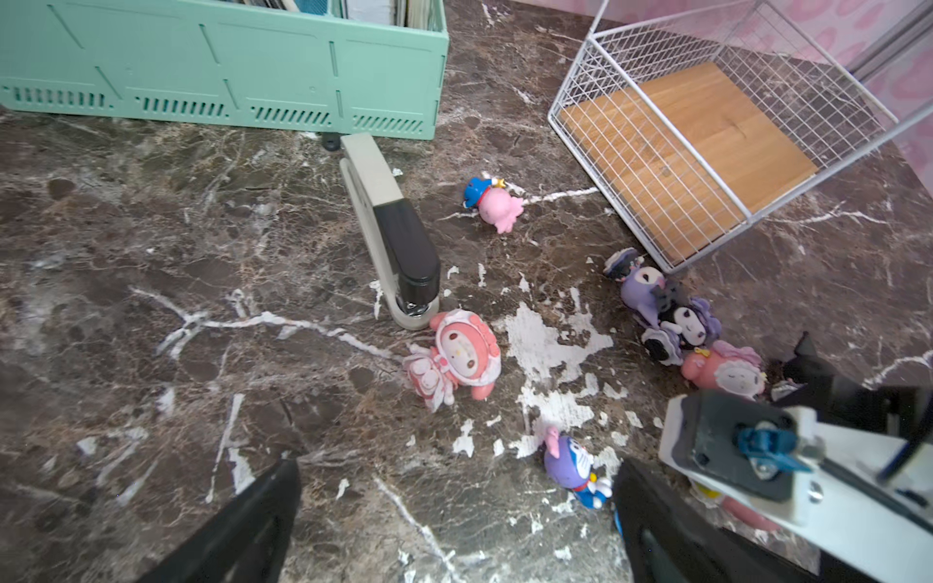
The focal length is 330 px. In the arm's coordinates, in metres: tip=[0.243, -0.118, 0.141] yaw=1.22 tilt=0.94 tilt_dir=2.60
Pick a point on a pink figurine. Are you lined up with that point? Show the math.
Pink figurine: at (464, 359)
Going straight down, the gripper lands at: (407, 465)
Gap right in the image ≈ 0.028 m
Gap up in the image ≈ 0.056 m
Image right, in the arm's axes = (cos(yaw), sin(yaw)) = (cos(1.22), sin(1.22)) = (0.344, 0.939)
Image up, in the arm's axes = (-sin(yaw), cos(yaw)) = (-0.939, 0.344)
Move = gap right · image right + gap up · image up = 0.028 · (0.344, 0.939) + 0.056 · (-0.939, 0.344) = (-0.043, 0.046) m
Target = tip + move = (0.243, -0.118) + (-0.043, 0.046) = (0.200, -0.072) m
Distance to move = √((-0.043)² + 0.046²) = 0.063 m
Lined up (within 0.02 m)? 0.063 ≥ 0.02, so no
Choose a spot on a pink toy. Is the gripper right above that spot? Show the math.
Pink toy: at (724, 367)
Going straight down, the gripper lands at: (407, 465)
Gap right in the image ≈ 0.226 m
Gap up in the image ≈ 0.058 m
Image right, in the arm's axes = (cos(yaw), sin(yaw)) = (cos(1.22), sin(1.22)) = (0.344, 0.939)
Image up, in the arm's axes = (-sin(yaw), cos(yaw)) = (-0.939, 0.344)
Move = gap right · image right + gap up · image up = 0.226 · (0.344, 0.939) + 0.058 · (-0.939, 0.344) = (0.023, 0.232) m
Target = tip + move = (0.243, -0.118) + (0.023, 0.232) = (0.266, 0.114) m
Distance to move = √(0.023² + 0.232²) = 0.233 m
Lined up (within 0.02 m)? 0.233 ≥ 0.02, so no
